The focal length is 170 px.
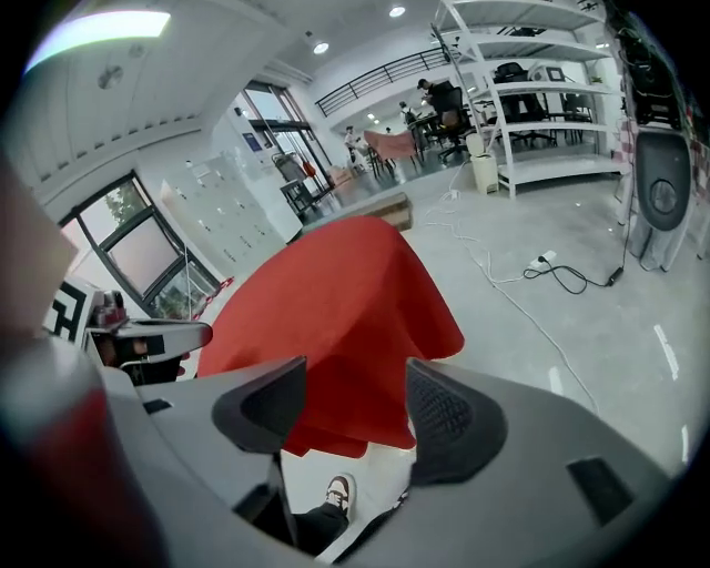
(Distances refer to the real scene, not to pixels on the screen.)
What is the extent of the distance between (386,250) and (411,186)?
6.883ft

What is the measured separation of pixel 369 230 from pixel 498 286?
853mm

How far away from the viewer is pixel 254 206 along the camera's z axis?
1.942m

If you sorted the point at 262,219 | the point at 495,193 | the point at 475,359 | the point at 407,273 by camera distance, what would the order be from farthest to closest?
the point at 262,219 → the point at 495,193 → the point at 475,359 → the point at 407,273

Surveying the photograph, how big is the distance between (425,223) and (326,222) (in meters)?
1.528

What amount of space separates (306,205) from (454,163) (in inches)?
113.59

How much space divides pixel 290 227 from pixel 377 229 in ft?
8.210

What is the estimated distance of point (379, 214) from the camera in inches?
74.33

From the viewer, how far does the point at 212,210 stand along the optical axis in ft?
4.715

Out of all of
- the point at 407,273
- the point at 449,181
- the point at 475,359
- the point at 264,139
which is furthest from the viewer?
the point at 264,139

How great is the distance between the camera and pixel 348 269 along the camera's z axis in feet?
0.752

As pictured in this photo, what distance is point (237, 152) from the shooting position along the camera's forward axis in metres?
2.093

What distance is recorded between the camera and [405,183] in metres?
1.863

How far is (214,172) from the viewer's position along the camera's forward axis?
4.715 feet

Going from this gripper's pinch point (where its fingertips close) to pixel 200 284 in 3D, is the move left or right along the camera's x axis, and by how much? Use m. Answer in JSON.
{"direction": "left", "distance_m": 2.151}

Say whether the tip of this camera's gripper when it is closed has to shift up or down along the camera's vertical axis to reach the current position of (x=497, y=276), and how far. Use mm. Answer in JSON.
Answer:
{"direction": "up", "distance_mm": 78}

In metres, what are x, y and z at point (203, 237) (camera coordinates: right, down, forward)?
(-1.660, -0.471, 1.417)

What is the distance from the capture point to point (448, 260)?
105.0 centimetres

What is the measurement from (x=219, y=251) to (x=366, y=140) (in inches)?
102.96

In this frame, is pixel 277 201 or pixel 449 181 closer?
pixel 449 181

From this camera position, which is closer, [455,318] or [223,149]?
[455,318]

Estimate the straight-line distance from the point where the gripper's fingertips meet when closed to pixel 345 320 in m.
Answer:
0.055

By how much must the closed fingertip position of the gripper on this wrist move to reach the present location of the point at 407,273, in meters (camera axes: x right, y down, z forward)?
(0.077, -0.064, 0.115)

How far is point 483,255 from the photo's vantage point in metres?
0.915

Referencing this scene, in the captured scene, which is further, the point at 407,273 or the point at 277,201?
the point at 277,201

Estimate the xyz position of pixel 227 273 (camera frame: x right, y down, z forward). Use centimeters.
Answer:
(-155.6, -9.5, 174.2)

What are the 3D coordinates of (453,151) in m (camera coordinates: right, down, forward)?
(1.436, -1.926, 1.905)
